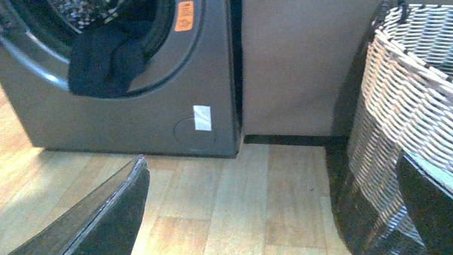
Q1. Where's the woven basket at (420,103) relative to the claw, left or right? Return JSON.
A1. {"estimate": "right"}

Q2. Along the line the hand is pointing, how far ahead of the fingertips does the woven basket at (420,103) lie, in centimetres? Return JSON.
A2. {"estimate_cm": 22.0}

